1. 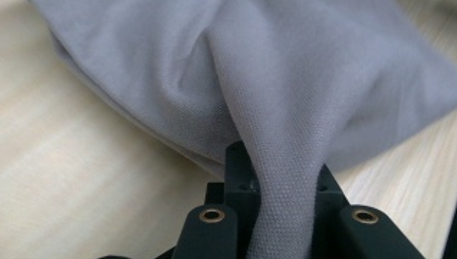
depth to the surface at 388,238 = 6 cm
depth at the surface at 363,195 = 16 cm
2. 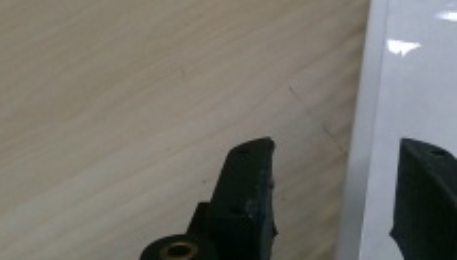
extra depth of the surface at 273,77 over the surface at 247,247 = 14 cm
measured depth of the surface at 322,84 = 21 cm
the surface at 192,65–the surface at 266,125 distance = 5 cm
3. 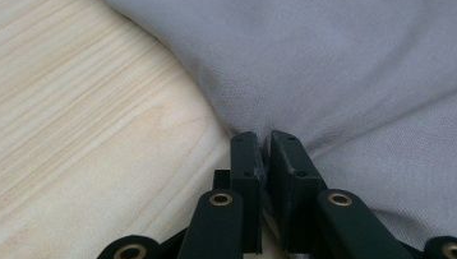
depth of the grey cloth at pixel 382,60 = 13 cm
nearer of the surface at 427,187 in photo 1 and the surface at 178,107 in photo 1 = the surface at 178,107 in photo 1
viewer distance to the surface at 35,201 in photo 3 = 11 cm
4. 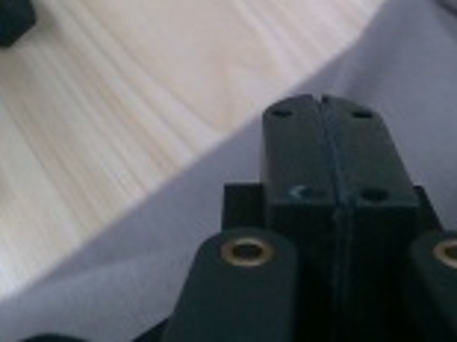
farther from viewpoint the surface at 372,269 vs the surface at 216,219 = the surface at 216,219
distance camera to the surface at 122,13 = 20 cm
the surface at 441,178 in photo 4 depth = 17 cm
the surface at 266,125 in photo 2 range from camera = 21 cm
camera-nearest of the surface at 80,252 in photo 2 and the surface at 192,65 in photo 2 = the surface at 80,252 in photo 2
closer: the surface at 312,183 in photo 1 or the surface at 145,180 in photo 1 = the surface at 312,183 in photo 1
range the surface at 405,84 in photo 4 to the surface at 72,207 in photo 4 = 10 cm
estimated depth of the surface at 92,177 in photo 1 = 15 cm
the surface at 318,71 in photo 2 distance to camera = 22 cm
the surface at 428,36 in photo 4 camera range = 19 cm
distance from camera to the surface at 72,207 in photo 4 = 17 cm
